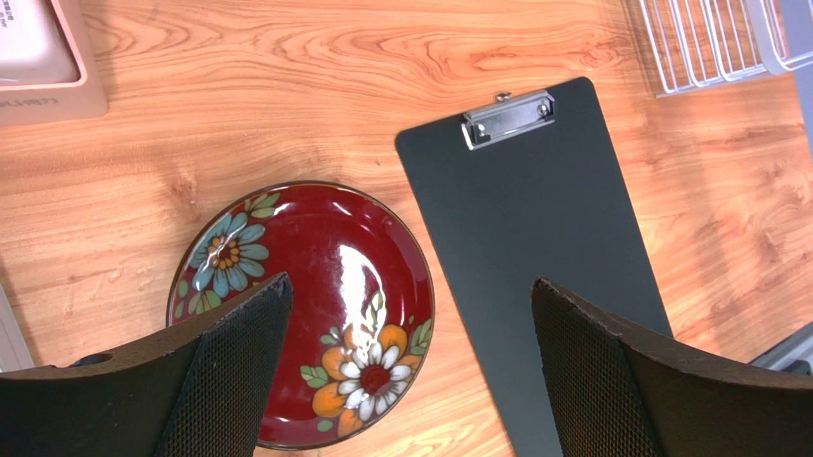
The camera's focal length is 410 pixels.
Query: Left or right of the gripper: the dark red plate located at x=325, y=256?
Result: left
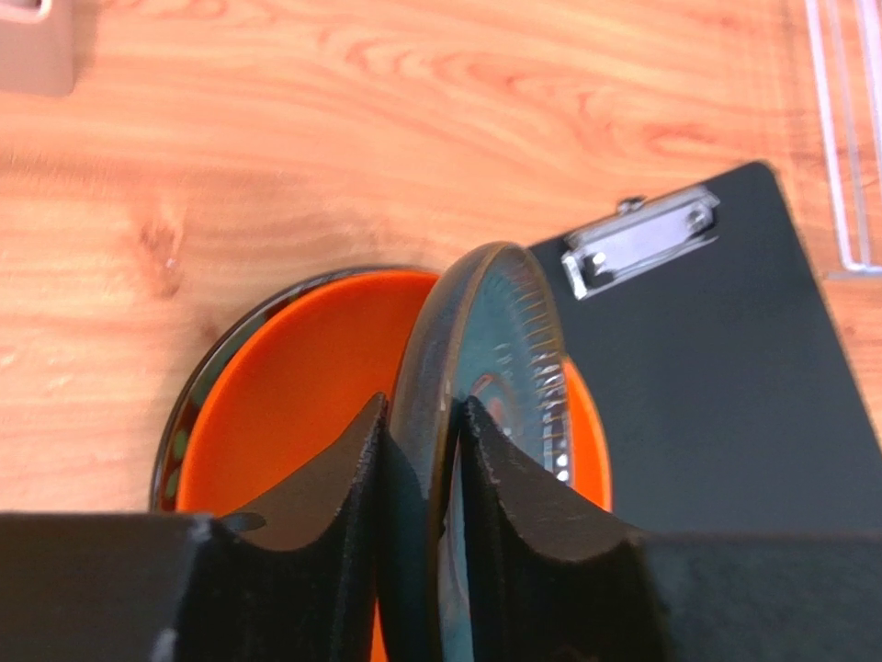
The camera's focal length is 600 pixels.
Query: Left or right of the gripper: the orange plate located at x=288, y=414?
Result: left
